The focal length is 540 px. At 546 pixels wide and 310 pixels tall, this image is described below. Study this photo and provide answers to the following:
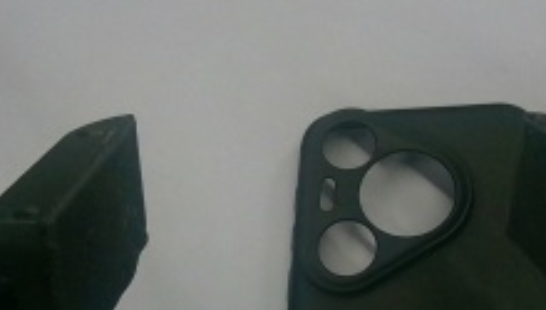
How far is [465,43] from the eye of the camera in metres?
0.20

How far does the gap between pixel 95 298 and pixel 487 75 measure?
0.16 m

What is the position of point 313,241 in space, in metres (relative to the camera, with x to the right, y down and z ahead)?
(0.013, 0.026, 0.163)

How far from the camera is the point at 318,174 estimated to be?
17.4 centimetres

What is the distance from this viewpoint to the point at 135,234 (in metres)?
0.10

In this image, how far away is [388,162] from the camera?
0.18 metres

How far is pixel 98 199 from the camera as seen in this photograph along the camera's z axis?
3.23 inches

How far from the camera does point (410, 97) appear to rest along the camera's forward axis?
194mm

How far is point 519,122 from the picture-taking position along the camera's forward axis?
169 mm

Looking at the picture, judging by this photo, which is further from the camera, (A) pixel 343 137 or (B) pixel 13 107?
(B) pixel 13 107

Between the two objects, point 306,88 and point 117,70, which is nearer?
point 306,88

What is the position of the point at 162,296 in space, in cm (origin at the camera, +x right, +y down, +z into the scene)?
(-3.7, 4.7, 18.1)

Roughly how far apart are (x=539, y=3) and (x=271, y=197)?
12.4 centimetres

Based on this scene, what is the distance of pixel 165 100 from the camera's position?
0.735 feet

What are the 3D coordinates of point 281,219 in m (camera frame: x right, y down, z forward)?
(0.003, 0.022, 0.183)

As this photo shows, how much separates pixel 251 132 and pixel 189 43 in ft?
0.20

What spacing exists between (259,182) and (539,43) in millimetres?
113

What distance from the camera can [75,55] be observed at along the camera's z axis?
0.25 meters

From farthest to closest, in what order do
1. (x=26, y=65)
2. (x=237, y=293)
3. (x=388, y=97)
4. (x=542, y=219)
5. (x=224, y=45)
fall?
(x=26, y=65)
(x=224, y=45)
(x=388, y=97)
(x=237, y=293)
(x=542, y=219)

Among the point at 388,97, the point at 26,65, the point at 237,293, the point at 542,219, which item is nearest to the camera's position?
the point at 542,219

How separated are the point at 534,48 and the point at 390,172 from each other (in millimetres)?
72

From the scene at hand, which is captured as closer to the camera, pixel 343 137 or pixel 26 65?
pixel 343 137
